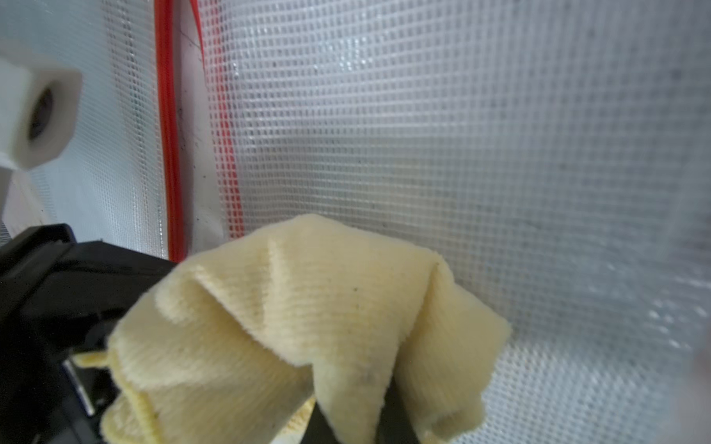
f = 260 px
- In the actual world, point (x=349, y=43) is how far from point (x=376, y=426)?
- Approximately 107mm.
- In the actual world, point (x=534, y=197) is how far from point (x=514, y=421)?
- Approximately 88mm.
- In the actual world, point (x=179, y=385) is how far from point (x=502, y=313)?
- Approximately 104mm.
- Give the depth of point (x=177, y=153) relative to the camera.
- Approximately 151mm.
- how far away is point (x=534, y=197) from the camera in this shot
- Approximately 79mm.
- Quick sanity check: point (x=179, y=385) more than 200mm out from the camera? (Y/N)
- N.
